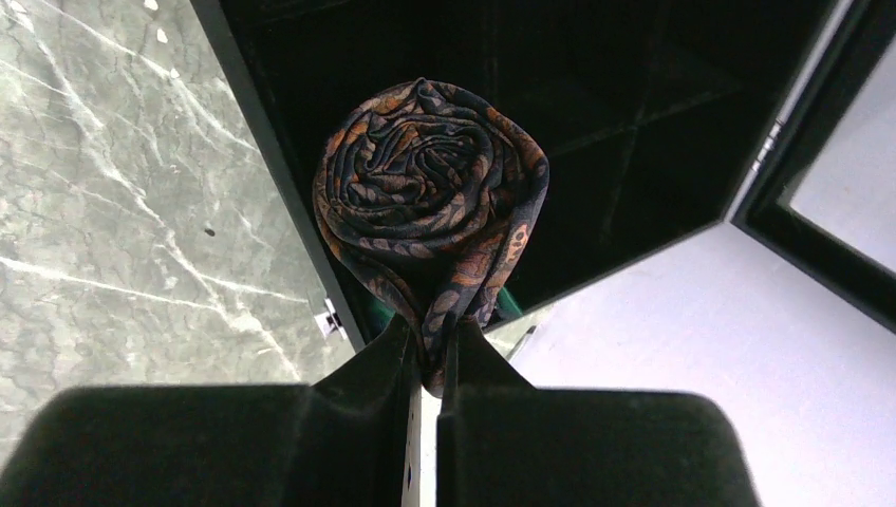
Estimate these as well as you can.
Teleop here, how wide is the patterned fabric so I can set the jaws?
A) 9 centimetres B) 6 centimetres
Answer: B
